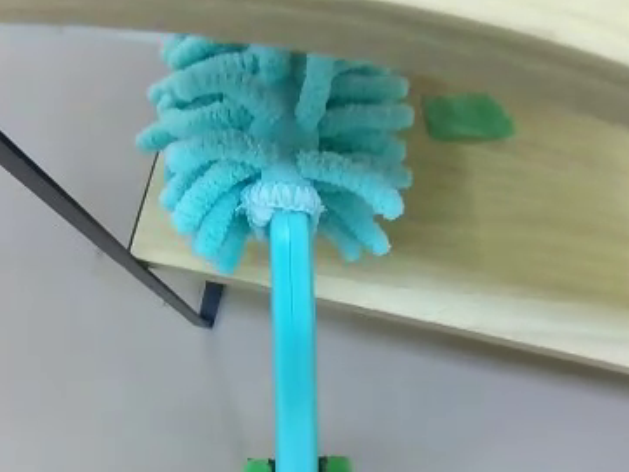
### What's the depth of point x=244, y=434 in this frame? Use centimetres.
Roughly 38.0 cm

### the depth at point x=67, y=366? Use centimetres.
Roughly 39.2 cm

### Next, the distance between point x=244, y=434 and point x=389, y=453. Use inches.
Roughly 3.6 in

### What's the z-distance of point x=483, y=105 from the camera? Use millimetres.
Roughly 262 mm

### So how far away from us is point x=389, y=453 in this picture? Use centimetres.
Roughly 37.7 cm

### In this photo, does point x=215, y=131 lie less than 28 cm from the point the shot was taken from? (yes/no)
Yes

